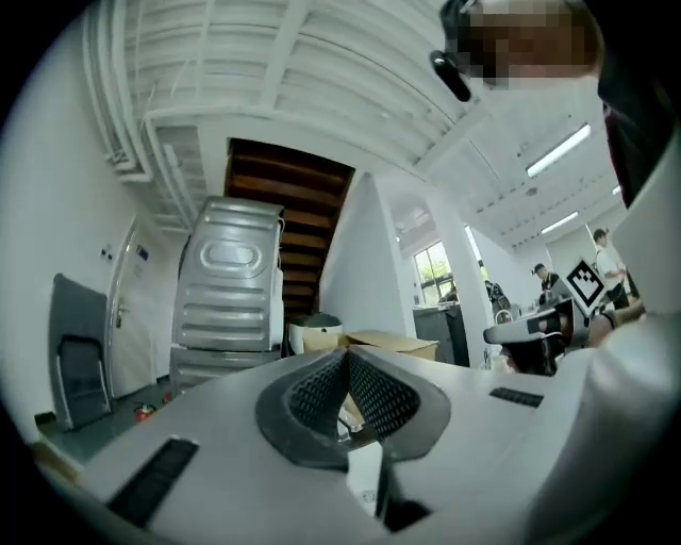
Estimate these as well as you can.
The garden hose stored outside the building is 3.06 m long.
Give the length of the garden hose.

3.06 m

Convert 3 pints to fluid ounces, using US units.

48 fluid ounces

Of the spot at (378, 160) and the grey machine near (229, 293), which sits deeper in the scene?

the spot at (378, 160)

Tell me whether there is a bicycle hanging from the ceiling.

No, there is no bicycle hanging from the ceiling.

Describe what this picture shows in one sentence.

A wide-angle view from a gripper shows a white-walled workspace with stacked grey appliances near a wooden staircase, a folded chair by a door, and people in the background on the right.

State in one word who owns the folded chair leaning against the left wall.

Unknown

How far away does the spot at (288, 274) sit from the point where this was shot?

about 2.11 m

